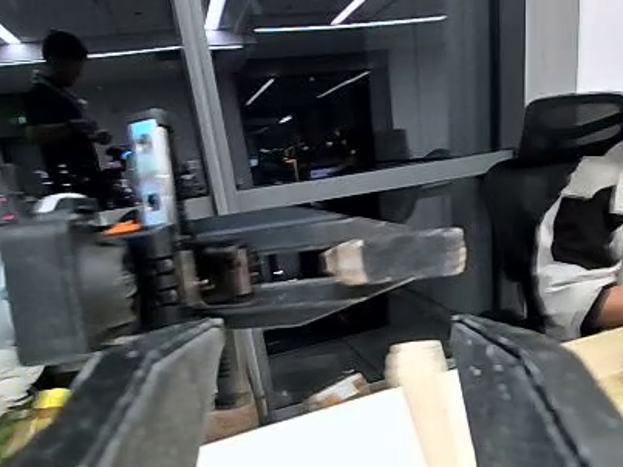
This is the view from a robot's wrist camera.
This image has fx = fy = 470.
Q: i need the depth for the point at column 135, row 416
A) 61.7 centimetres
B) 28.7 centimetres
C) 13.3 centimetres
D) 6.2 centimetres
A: D
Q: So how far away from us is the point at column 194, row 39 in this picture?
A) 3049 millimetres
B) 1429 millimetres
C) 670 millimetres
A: B
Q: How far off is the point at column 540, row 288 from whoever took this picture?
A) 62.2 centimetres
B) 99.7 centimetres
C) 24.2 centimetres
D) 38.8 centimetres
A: B
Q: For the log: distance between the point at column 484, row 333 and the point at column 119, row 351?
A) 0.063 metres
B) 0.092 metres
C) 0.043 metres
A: A
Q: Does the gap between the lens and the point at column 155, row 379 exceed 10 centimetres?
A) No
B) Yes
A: A
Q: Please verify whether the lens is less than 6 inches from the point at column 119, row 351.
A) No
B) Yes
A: B
